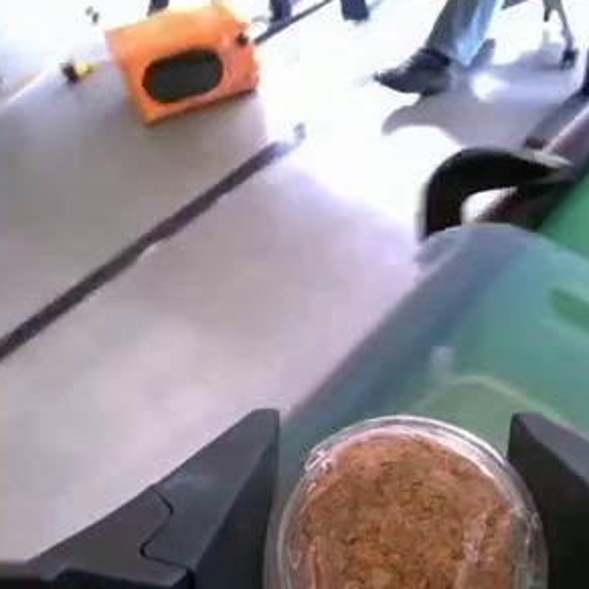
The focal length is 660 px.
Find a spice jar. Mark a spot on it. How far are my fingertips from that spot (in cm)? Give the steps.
Where the fingertips would meet: pixel (398, 443), depth: about 11.0 cm
Spice jar: pixel (405, 545), depth: about 8.1 cm
Forward = object depth - fingertip depth = 8.1 - 11.0 = -2.9 cm
Right of the fingertips: about -0.2 cm
Down from the fingertips: about 0.8 cm
Total distance = sqrt(forward^2 + right^2 + down^2) = sqrt((-2.9)^2 + (-0.2)^2 + 0.8^2) = 3.0 cm
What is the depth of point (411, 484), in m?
0.083
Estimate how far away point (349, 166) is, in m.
1.896
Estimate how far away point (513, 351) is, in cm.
31.3
